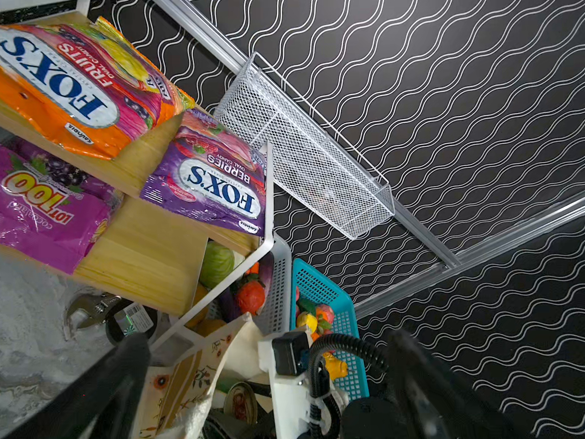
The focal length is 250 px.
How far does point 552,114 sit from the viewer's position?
0.570m

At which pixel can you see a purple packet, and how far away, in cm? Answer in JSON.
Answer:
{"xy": [22, 204], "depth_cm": 23.6}

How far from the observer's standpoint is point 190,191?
229 millimetres

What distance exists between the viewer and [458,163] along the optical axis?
63.7 cm

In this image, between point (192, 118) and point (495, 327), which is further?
point (495, 327)

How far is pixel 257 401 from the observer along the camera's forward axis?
0.325 metres

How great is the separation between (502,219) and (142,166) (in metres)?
0.906

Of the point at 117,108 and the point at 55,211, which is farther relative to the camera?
the point at 55,211

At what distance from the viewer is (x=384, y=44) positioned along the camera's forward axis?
0.463 meters

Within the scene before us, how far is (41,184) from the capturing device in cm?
25.2

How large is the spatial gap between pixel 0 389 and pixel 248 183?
0.404m

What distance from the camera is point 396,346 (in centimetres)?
9.4

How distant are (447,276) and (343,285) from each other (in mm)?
328

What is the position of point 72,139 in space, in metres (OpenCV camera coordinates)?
(-0.168, -0.057, 0.172)

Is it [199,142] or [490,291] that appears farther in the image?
[490,291]

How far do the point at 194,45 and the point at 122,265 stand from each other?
1.239ft

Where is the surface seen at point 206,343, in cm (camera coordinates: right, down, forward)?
(-12.0, 15.7, 34.1)

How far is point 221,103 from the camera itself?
0.400 metres
